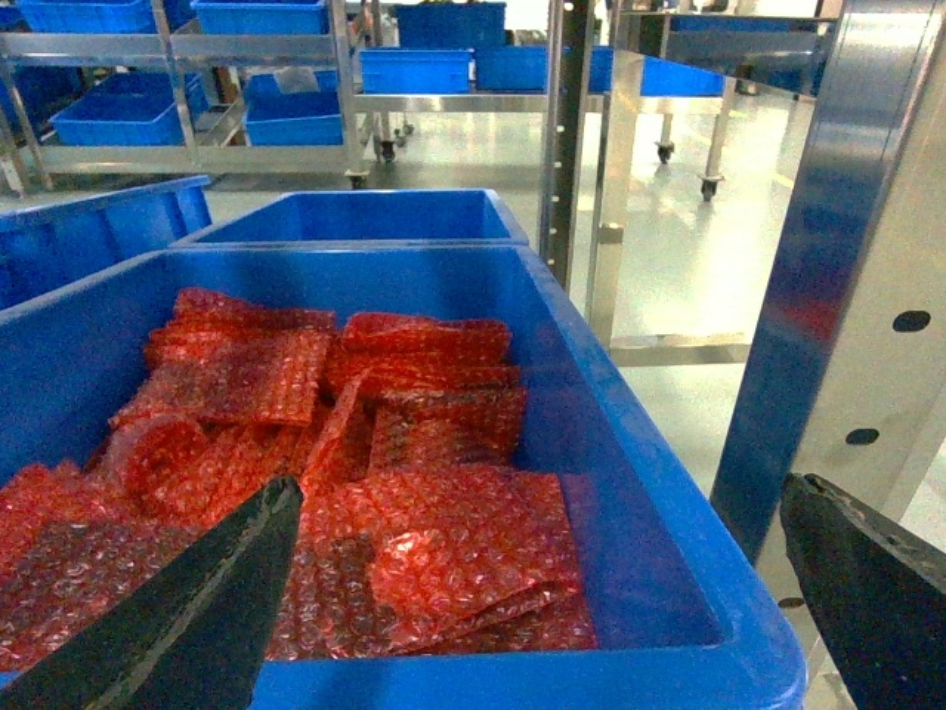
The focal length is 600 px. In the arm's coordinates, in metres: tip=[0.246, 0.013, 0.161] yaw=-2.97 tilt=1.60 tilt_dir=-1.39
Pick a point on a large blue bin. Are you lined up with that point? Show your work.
Large blue bin: at (695, 635)
Spot straight below the gripper: (524, 669)
Offset right in the picture ≈ 0.044 m
Offset up in the picture ≈ 0.020 m
Picture right, in the arm's axes = (cos(yaw), sin(yaw)) = (cos(-2.97), sin(-2.97)) = (-0.985, -0.171)
Picture up, in the arm's axes = (-sin(yaw), cos(yaw)) = (0.171, -0.985)
Move = offset right × picture right + offset up × picture up = 0.044 × (-0.985, -0.171) + 0.020 × (0.171, -0.985) = (-0.040, -0.027) m
Goal = tip + move = (0.246, 0.013) + (-0.040, -0.027) = (0.206, -0.014) m
Distance to move = √((-0.040)² + (-0.027)²) = 0.048 m
Lined up (within 0.02 m)? 0.048 ≥ 0.02, so no
